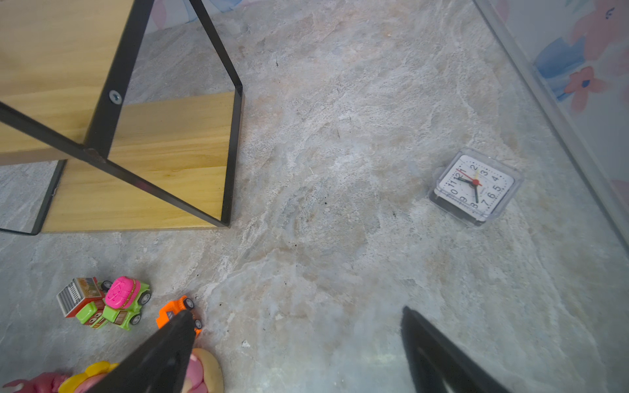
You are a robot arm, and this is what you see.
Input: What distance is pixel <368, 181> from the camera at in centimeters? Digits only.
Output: 26.7
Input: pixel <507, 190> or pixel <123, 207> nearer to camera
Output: pixel <507, 190>
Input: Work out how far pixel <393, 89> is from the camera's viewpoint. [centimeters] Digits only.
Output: 30.4
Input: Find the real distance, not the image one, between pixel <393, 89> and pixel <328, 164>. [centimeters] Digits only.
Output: 13.7
